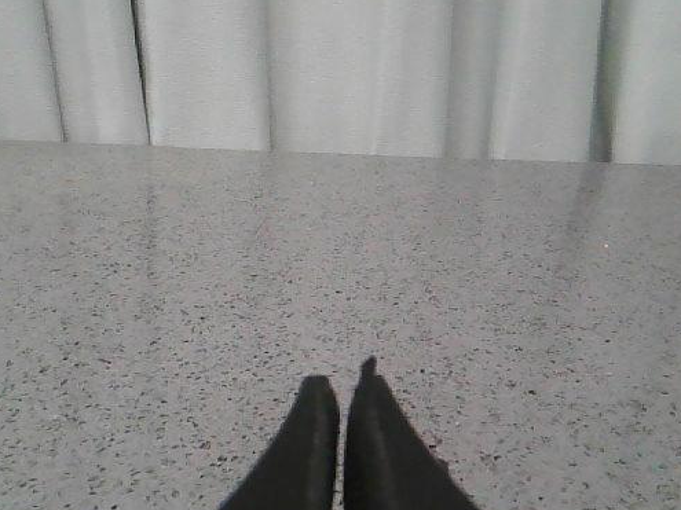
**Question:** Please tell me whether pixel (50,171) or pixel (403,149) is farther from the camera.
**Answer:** pixel (403,149)

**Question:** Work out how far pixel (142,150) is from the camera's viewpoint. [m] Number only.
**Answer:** 0.592

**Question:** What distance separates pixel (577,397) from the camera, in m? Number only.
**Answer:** 0.285

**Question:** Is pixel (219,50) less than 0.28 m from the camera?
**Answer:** no

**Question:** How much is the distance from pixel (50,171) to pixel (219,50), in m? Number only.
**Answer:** 0.169

